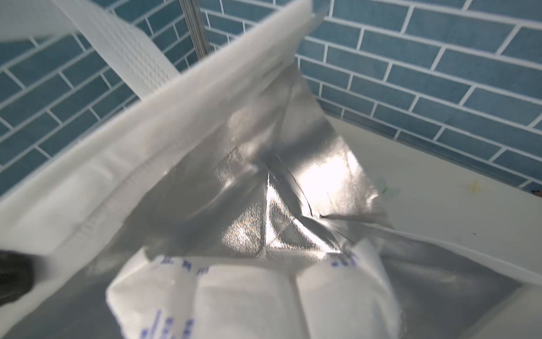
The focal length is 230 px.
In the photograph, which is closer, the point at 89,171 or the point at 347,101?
the point at 89,171

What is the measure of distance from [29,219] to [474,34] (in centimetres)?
50.0

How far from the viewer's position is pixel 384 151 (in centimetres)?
49.7

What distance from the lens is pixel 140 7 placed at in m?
0.511

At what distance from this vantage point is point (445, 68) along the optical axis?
1.295 feet

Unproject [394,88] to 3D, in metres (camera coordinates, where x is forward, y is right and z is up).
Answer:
(0.463, 0.236, 0.144)

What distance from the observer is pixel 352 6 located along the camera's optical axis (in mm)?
412

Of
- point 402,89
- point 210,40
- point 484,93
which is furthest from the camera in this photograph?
point 210,40

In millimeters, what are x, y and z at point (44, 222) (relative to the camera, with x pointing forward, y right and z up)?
(75, -82, -18)

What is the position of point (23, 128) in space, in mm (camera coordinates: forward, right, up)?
(404, -476, 74)

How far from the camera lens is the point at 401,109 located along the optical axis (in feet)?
1.581

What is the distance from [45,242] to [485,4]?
493 millimetres

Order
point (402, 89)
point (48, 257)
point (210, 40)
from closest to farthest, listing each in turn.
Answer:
1. point (48, 257)
2. point (402, 89)
3. point (210, 40)

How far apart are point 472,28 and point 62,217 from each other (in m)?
0.490

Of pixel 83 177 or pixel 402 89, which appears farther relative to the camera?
pixel 402 89

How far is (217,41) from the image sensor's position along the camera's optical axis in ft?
2.161

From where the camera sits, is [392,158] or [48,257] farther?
[392,158]

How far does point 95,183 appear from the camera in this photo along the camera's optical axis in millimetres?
79

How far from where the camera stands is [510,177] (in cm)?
44.4

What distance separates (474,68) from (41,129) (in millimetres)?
776

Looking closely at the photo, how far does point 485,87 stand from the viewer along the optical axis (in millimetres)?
382

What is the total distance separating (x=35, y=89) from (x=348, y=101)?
634 millimetres

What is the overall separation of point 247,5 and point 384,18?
295 millimetres
